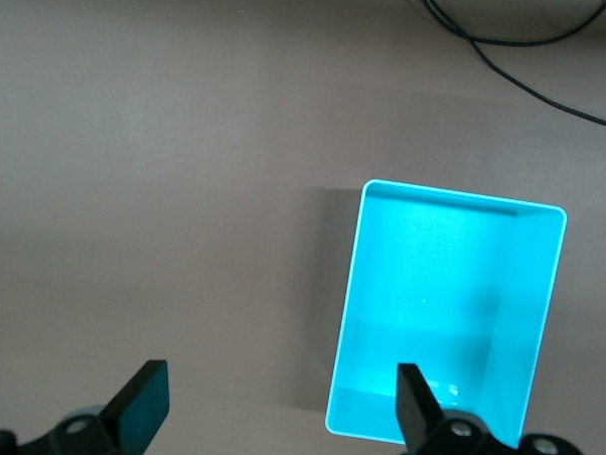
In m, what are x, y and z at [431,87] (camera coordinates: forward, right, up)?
(0.525, 0.175, 0.191)

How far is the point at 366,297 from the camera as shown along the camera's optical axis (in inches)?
21.77

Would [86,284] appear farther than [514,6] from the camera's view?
Yes

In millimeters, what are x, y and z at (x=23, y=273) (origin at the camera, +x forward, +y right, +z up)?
(581, -414, -68)

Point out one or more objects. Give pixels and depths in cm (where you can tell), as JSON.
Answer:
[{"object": "cable", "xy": [532, 43]}, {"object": "empty bin", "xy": [440, 297], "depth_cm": 54.7}]

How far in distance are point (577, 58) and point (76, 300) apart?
2.571 feet

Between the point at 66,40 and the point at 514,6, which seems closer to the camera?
the point at 514,6

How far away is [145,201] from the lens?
22.13 inches

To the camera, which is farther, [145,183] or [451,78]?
[145,183]

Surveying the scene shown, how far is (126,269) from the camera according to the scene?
57.2 cm

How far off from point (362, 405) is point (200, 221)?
13.40 inches

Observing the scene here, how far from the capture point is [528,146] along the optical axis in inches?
20.63

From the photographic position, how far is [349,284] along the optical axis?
0.463 m

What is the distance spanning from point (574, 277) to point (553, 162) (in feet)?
0.539

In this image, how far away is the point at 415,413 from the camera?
11.9 centimetres

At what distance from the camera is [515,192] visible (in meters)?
0.531

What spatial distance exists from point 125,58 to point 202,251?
11.40 inches

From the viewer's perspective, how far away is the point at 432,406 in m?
0.115
